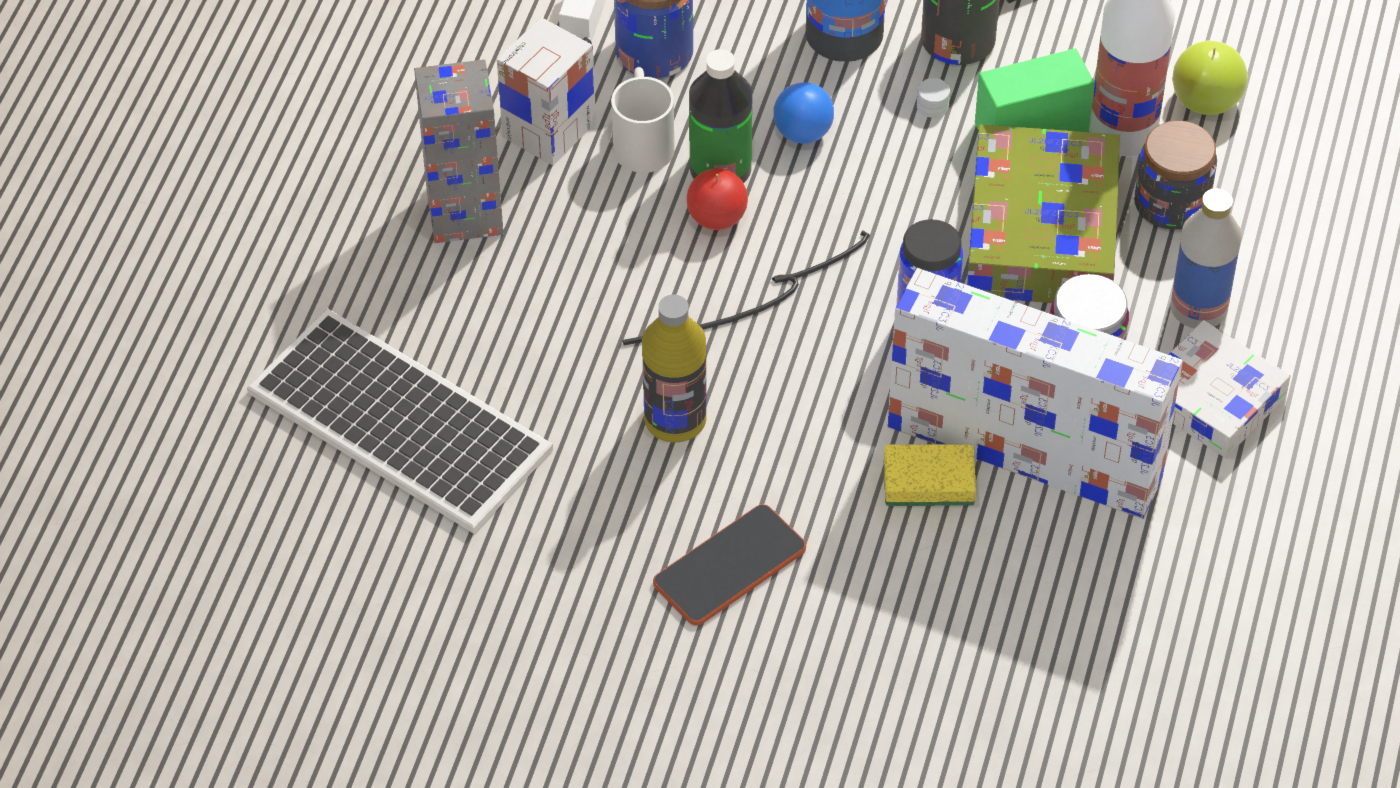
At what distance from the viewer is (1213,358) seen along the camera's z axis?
3636 mm

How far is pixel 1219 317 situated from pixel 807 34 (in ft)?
1.933

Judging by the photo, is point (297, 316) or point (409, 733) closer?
point (409, 733)

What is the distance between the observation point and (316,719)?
342.0 centimetres

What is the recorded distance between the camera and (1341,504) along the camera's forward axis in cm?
356.8

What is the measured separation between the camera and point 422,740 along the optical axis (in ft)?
11.173

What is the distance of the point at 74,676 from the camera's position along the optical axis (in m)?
3.452

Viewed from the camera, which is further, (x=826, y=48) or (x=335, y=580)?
(x=826, y=48)

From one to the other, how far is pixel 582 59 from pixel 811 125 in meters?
0.259

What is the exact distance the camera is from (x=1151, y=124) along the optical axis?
382.2cm

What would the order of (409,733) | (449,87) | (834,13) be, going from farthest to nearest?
(834,13) → (449,87) → (409,733)

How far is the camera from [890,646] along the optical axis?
3.468 meters

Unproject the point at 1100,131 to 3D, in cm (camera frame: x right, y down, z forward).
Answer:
(43.7, -28.6, 383.9)

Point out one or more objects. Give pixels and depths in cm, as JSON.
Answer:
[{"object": "jar", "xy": [1174, 173], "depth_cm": 371.2}, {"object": "block", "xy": [1037, 94], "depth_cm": 379.3}]

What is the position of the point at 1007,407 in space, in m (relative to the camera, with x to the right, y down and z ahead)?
(0.307, 0.013, 3.515)

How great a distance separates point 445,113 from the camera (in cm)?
362.3

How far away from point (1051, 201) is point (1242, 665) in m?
0.573

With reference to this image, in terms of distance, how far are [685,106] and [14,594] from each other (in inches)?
36.60
